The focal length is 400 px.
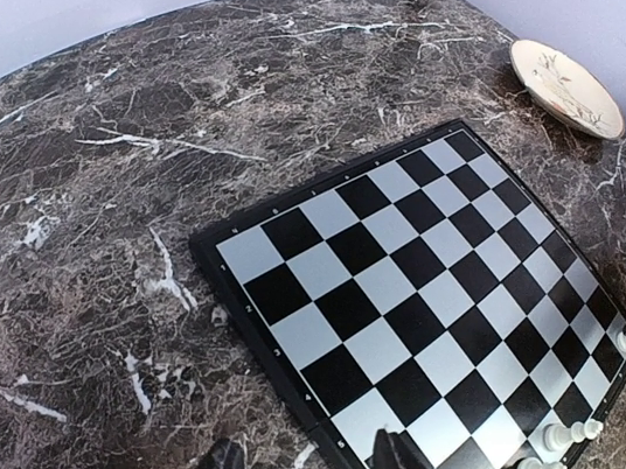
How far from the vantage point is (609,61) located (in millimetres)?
498

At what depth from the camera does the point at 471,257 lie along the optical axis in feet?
0.921

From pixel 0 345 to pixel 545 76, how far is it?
2.210 feet

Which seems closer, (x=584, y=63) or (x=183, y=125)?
(x=183, y=125)

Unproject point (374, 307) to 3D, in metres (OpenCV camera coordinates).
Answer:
(0.039, 0.046, 0.249)

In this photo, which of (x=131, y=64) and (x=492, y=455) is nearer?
(x=492, y=455)

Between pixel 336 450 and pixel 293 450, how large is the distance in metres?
0.028

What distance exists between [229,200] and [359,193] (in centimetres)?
9.6

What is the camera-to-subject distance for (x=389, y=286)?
0.258m

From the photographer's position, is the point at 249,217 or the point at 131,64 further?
the point at 131,64

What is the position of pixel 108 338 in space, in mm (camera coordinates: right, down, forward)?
(-130, 66, 227)

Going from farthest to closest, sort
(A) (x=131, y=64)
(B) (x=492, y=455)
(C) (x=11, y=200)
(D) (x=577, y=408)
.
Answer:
1. (A) (x=131, y=64)
2. (C) (x=11, y=200)
3. (D) (x=577, y=408)
4. (B) (x=492, y=455)

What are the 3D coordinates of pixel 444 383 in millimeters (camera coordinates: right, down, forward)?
(82, 92, 229)

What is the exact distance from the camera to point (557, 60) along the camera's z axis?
0.499 meters

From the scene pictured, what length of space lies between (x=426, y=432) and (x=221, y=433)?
0.397ft

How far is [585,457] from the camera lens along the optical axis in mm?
224

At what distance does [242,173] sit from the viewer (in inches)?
12.21

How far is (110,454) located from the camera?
19.0 cm

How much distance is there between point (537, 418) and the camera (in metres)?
0.222

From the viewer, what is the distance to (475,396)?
22.6 centimetres

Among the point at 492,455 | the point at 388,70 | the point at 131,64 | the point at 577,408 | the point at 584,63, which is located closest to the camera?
the point at 492,455

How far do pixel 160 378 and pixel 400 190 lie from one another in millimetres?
215

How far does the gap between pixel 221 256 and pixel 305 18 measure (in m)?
0.353
